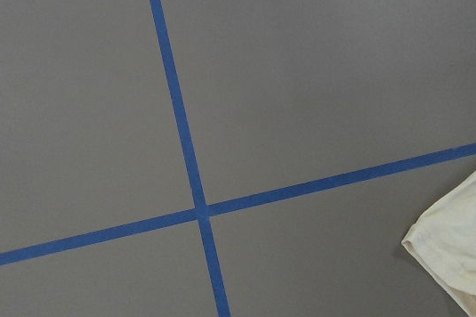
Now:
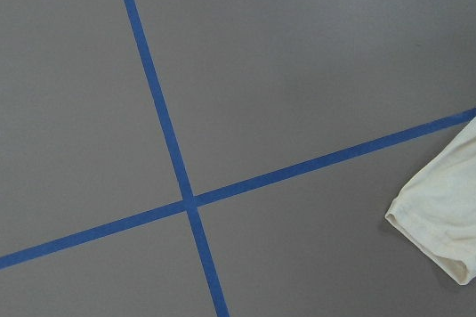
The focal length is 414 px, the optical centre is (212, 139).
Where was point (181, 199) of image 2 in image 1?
[193, 207]
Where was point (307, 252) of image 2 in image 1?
[318, 272]
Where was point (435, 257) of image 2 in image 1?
[449, 289]
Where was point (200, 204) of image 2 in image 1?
[213, 214]
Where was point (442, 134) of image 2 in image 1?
[468, 162]
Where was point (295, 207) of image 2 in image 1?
[310, 224]
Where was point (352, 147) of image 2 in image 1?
[374, 167]
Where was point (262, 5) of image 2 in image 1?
[292, 9]
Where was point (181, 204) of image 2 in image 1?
[192, 212]
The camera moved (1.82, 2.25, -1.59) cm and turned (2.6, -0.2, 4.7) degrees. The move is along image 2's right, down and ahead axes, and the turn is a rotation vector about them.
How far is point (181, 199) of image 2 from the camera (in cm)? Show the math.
Match in image 1: (193, 207)
Lens distortion: small
With the camera's turn undone = (193, 207) rotated by (-2.6, 0.2, -4.7) degrees = (201, 228)
Disparity in y = 228 − 199 = 29 px
Pixels from centre = 228 − 139 = 89 px
Depth = (focal length × move down − pixels from centre × move ahead) ÷ disparity = (414 × 2.25 − 89 × (-1.59)) ÷ 29 = (931.5 − (-141.51)) ÷ 29 = 1073.01 ÷ 29 = 37.0 cm
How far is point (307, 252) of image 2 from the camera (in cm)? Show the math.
Match in image 1: (318, 272)
Lens distortion: small
With the camera's turn undone = (318, 272) rotated by (-2.6, 0.2, -4.7) degrees = (333, 284)
Disparity in y = 284 − 252 = 32 px
Pixels from centre = 284 − 139 = 145 px
Depth = (focal length × move down − pixels from centre × move ahead) ÷ disparity = (414 × 2.25 − 145 × (-1.59)) ÷ 32 = (931.5 − (-230.55)) ÷ 32 = 1162.05 ÷ 32 = 36.3 cm
